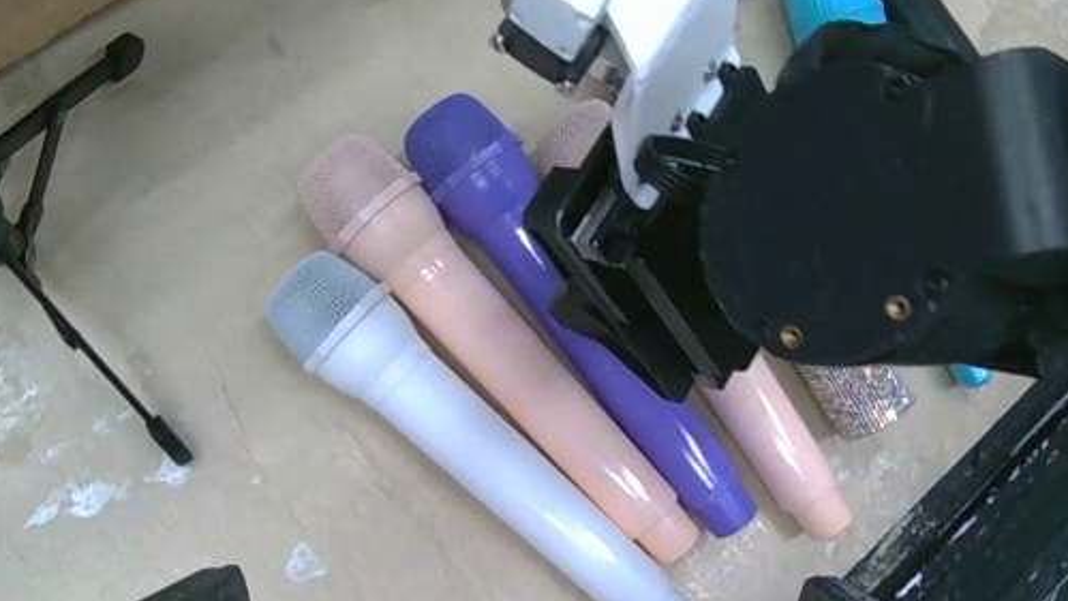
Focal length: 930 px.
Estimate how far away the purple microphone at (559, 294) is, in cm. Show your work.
Real size ≈ 23.1 cm
Edge pixels: (434, 105), (718, 535)
Size in pixels = √((718 - 434)² + (535 - 105)²) = 515 px
Distance = focal length · real size / size in pixels = 930 · 23.1 / 515 = 41.7 cm
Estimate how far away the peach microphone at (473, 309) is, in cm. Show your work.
Real size ≈ 22.6 cm
Edge pixels: (318, 159), (692, 520)
Size in pixels = √((692 - 318)² + (520 - 159)²) = 520 px
Distance = focal length · real size / size in pixels = 930 · 22.6 / 520 = 40.4 cm
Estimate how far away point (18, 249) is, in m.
0.36
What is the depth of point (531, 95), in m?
0.45
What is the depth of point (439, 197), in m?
0.40
